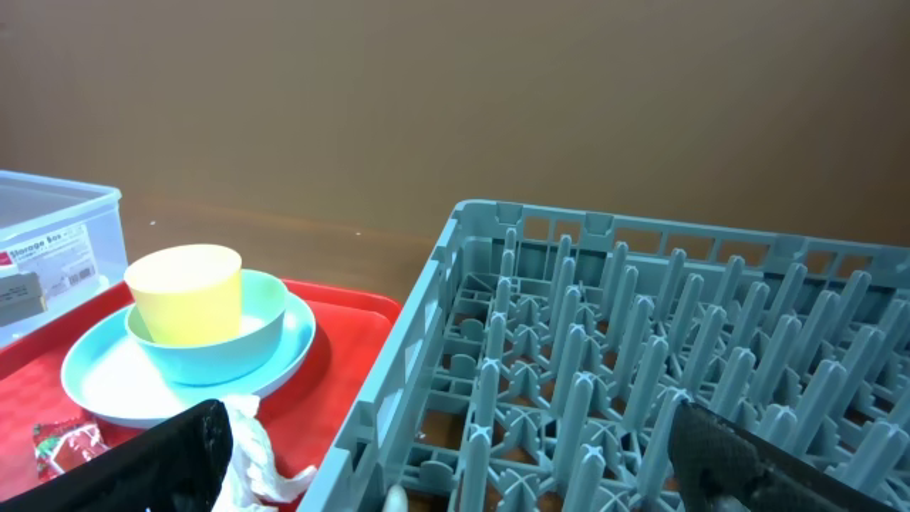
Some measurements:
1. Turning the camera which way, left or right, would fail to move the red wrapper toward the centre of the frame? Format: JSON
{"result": "right"}
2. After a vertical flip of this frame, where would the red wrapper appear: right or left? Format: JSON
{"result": "left"}
